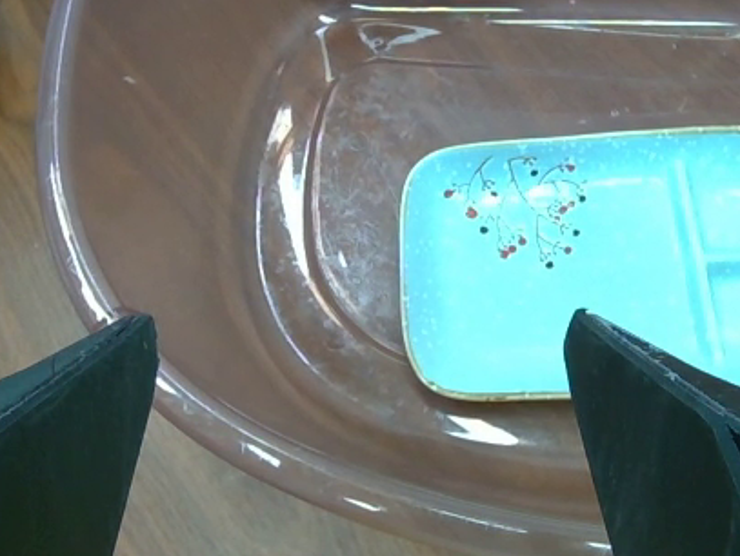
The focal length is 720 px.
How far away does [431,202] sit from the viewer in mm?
379

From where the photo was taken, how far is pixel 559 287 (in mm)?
365

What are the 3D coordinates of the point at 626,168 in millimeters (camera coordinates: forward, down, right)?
(374, -58, 135)

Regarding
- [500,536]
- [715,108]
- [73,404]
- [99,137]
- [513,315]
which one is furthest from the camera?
[715,108]

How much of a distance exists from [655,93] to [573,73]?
1.87 inches

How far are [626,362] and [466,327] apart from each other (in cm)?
24.0

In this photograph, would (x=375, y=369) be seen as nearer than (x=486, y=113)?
Yes

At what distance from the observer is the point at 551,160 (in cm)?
37.7

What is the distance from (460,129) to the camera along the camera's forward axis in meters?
0.411

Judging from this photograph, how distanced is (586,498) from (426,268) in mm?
133

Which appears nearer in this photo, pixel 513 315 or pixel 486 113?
pixel 513 315

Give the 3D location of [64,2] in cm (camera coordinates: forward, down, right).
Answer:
(27.2, -10.8, -12.0)

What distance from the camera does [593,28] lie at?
42.3 centimetres

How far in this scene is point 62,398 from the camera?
105 millimetres

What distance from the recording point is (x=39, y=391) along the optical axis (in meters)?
0.100

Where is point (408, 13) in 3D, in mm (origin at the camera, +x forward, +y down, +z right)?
(441, -166, 24)

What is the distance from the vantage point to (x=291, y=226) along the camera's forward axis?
0.404 metres

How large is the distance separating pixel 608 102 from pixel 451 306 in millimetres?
157

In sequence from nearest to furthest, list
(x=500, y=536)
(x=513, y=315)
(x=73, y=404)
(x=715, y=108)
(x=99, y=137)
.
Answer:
(x=73, y=404) → (x=500, y=536) → (x=99, y=137) → (x=513, y=315) → (x=715, y=108)

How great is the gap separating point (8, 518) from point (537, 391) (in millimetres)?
280

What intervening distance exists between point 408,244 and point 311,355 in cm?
7.7

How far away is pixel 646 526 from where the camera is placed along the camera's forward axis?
10.9 centimetres

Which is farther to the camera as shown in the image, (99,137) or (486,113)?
(486,113)
